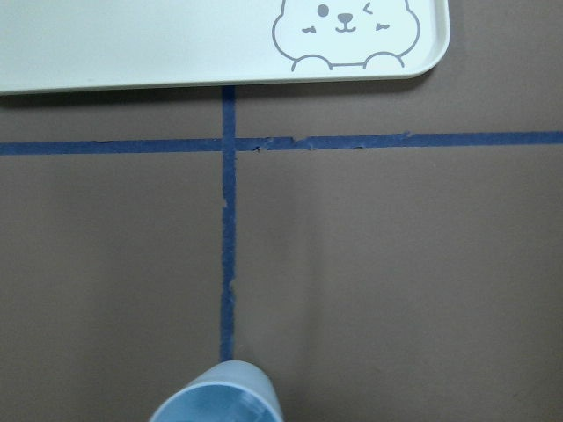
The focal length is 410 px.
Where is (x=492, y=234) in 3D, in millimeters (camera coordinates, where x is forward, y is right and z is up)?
(297, 153, -18)

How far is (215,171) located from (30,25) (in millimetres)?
188

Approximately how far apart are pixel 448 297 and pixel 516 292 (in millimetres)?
50

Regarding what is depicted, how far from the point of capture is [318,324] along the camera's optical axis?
0.959 feet

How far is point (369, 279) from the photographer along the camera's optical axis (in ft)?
0.97

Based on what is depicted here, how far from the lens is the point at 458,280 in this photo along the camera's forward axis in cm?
29.4

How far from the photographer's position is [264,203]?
11.88 inches

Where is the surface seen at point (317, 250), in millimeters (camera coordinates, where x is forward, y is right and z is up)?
(298, 25, -30)

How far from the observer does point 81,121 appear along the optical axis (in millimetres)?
310

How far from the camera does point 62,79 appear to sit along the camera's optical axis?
1.022 feet

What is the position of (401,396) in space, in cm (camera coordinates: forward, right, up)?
(28.6, 8.4, -13.1)

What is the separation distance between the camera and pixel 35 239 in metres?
0.30

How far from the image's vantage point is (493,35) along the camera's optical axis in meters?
0.31

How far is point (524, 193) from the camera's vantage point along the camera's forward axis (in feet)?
0.98

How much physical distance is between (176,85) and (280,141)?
8.9cm

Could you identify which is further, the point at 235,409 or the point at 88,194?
the point at 88,194

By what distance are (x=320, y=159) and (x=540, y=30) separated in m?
0.20

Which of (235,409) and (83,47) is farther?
(83,47)

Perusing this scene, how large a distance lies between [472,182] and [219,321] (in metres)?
0.21

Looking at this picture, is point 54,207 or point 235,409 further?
point 54,207

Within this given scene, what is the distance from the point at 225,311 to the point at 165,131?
142mm
